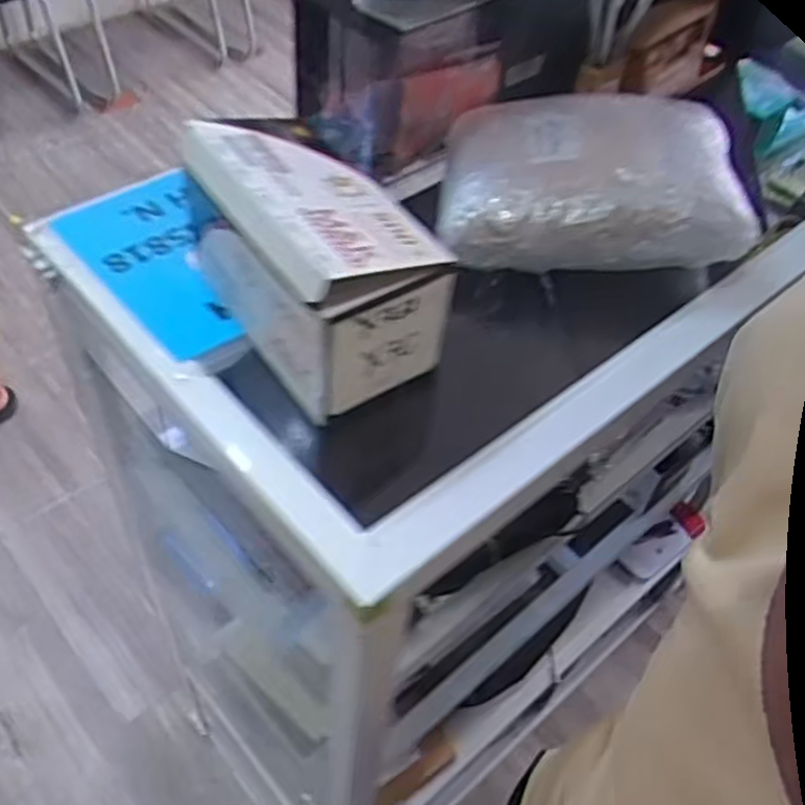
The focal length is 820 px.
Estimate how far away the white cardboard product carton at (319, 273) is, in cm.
52.6
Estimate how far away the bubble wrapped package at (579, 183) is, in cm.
62.3
